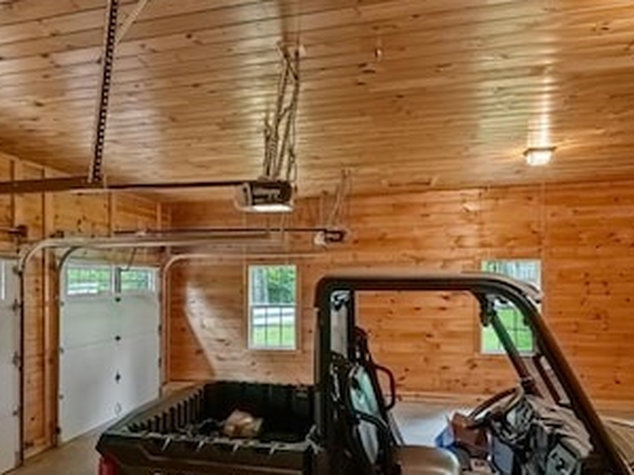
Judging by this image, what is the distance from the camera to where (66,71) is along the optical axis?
9.76ft

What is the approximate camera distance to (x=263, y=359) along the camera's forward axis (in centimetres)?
819

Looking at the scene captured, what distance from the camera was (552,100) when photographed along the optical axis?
3.96 m

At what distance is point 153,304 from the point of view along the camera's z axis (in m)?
7.70

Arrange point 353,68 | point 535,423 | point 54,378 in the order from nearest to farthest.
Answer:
1. point 535,423
2. point 353,68
3. point 54,378

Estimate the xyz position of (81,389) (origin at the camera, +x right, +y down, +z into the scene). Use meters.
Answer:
(-2.51, 1.61, 5.76)

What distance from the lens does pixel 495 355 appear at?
24.7 feet

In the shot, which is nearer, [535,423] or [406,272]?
[406,272]

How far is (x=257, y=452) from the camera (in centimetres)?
209

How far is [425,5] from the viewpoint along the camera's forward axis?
2501 mm

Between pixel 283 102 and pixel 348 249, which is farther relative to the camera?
pixel 348 249

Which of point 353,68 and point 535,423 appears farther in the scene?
point 353,68

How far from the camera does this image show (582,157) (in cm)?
592

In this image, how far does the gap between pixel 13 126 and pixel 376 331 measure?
530 centimetres

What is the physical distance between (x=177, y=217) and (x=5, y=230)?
3.89 m

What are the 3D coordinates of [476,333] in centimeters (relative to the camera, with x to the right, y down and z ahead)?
(194, 125, 756)

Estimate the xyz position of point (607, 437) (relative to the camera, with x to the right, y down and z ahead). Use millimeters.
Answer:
(921, 657, 1965)

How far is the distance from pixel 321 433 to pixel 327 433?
2 cm

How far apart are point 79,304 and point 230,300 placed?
2.80m

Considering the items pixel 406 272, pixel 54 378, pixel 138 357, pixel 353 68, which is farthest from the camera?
pixel 138 357

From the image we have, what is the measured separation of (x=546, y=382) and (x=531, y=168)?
4069 mm

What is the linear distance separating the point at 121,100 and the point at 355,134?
5.98 feet

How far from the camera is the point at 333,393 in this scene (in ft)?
6.80
